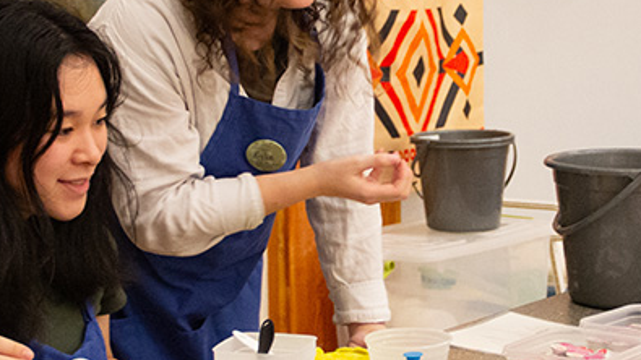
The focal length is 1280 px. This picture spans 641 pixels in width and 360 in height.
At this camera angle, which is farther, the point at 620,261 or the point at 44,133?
the point at 620,261

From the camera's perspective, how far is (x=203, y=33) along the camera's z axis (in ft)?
6.94

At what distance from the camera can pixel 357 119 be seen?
7.75 feet

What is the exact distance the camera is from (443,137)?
312cm

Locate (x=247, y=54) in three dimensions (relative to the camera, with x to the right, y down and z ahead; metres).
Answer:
(-0.13, -0.22, 2.22)

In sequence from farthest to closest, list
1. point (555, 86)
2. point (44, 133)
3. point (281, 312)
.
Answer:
point (555, 86), point (281, 312), point (44, 133)

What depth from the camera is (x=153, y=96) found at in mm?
2074

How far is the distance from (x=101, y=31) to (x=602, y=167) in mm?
965

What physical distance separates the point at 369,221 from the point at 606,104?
219 centimetres

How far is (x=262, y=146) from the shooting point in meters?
2.23

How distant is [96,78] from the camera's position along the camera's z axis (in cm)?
166

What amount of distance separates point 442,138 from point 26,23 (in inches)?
63.0

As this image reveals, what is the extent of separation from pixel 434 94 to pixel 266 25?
1.46 m

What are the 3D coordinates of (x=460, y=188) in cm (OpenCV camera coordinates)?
(34, 2, 307)

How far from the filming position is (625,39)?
4.39 metres

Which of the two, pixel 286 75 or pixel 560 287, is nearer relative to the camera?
pixel 286 75

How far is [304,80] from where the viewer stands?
2.29m

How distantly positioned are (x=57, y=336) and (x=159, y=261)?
491 mm

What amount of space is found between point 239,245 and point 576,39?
7.41 ft

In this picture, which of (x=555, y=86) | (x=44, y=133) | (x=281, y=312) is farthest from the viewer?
(x=555, y=86)

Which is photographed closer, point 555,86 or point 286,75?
point 286,75

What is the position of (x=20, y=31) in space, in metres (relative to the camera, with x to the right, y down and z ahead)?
(-0.37, -0.18, 1.60)

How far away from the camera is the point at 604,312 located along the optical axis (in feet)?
7.57
